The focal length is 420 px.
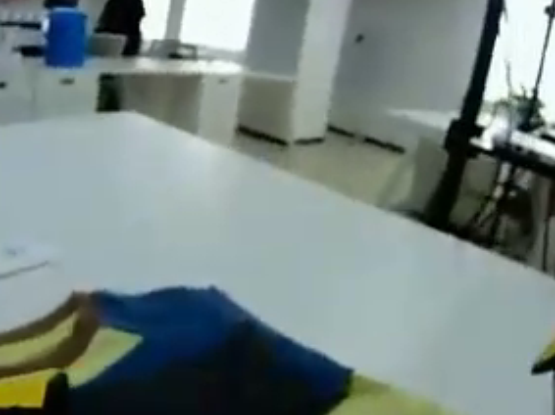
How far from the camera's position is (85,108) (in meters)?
2.148

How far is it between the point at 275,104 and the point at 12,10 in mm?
3795

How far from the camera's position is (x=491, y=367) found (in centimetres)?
29.6

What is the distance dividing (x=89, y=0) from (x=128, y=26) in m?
2.229

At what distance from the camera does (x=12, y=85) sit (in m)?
1.783

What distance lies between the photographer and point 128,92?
328.9 cm

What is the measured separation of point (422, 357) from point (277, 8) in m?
4.465

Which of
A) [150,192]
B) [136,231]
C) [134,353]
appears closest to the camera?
[134,353]

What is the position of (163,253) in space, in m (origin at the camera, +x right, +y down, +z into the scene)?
(-0.114, 0.046, 0.405)

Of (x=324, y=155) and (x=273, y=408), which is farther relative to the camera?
(x=324, y=155)

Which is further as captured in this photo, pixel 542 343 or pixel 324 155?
pixel 324 155

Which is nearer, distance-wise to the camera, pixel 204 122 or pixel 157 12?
pixel 204 122

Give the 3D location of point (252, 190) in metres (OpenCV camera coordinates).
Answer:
(-0.037, -0.024, 0.611)

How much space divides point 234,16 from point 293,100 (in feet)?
6.017

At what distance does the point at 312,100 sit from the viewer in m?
4.459

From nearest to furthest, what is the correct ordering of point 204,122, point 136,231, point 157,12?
point 136,231 < point 204,122 < point 157,12

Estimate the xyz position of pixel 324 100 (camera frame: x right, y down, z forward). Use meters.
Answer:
(0.529, -1.221, 4.633)

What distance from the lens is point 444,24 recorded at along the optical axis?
13.940 feet

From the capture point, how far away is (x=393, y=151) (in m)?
4.769

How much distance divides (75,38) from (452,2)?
4.063 meters

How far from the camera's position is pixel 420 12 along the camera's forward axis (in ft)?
14.379

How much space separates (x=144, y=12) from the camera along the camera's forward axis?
13.554 feet

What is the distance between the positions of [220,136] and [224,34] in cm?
270.5
